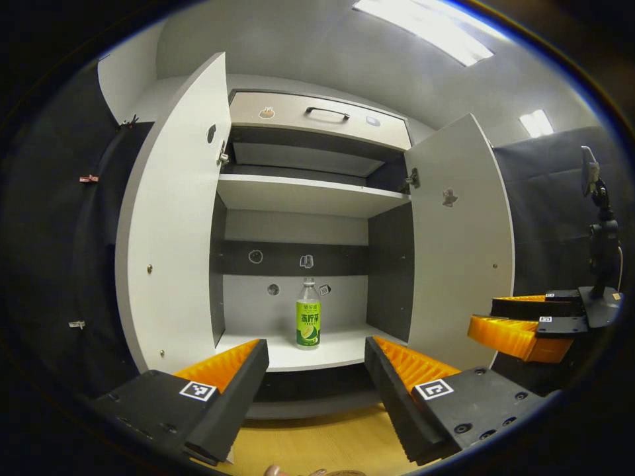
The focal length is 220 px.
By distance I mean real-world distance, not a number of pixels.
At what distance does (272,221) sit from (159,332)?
54.2 centimetres

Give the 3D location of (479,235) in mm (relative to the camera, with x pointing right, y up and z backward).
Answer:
(295, 7, -303)

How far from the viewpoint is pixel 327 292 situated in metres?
0.686

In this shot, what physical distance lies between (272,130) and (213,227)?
0.992ft

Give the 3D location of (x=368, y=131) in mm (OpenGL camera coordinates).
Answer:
(138, 324, -492)

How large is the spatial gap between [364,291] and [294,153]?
1.887 ft

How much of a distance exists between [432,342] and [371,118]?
67.6 cm

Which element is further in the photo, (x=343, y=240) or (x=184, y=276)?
(x=343, y=240)

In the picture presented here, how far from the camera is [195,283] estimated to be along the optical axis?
0.922 ft

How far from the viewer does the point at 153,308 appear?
0.149 meters

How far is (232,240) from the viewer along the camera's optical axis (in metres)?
0.623

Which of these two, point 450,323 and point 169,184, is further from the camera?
point 450,323

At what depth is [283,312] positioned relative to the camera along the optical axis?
639 millimetres

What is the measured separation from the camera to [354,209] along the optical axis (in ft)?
2.112

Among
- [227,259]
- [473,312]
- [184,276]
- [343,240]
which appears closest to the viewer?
[184,276]

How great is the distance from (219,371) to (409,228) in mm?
540

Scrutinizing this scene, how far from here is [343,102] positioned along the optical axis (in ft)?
1.618

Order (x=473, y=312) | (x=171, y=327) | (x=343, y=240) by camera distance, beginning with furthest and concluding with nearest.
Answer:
(x=343, y=240) → (x=473, y=312) → (x=171, y=327)

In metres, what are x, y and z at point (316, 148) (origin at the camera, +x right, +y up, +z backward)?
(-0.002, 0.283, -0.541)

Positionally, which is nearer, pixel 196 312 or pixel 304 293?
pixel 196 312

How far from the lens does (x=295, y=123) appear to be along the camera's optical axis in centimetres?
44.3

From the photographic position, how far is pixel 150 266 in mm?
153

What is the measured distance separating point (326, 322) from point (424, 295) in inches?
14.61
